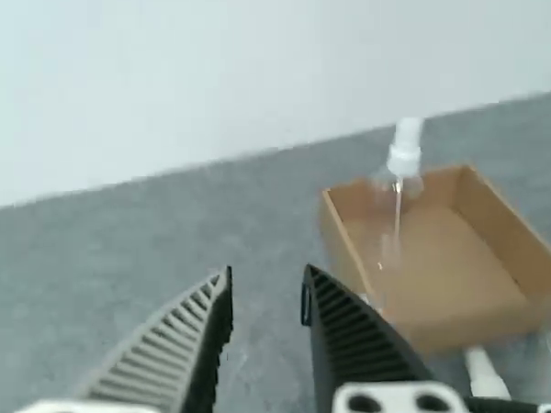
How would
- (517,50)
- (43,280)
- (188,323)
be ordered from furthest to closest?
(517,50) → (43,280) → (188,323)

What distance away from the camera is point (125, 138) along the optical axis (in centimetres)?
43.6

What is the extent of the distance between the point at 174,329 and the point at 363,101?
1.465ft

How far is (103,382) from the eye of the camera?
81 millimetres

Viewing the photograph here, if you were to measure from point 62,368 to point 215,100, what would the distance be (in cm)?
28.6

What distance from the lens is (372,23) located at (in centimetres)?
43.2

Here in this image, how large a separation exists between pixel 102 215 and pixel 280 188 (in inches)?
7.03

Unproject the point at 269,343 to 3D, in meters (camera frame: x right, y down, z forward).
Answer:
(-0.004, 0.100, 0.302)

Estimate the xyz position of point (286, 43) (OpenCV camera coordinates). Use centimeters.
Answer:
(1.1, -16.6, 42.3)

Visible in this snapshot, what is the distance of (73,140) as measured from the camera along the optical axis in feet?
1.393

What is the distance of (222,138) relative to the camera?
1.549 feet

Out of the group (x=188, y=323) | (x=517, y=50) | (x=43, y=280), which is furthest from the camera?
(x=517, y=50)

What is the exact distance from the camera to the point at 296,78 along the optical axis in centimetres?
45.5

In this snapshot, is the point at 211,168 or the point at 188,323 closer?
the point at 188,323

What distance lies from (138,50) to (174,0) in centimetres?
5.7

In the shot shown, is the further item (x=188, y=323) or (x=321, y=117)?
(x=321, y=117)

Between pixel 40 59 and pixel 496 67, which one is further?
pixel 496 67

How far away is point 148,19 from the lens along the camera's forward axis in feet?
1.219

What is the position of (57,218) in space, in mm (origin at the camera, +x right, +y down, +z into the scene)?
(-215, 12, 411)

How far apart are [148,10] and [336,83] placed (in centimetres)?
21.4

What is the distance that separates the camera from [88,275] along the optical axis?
14.33 inches

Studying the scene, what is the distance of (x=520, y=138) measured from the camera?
0.459 metres

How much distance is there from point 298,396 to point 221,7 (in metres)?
0.332
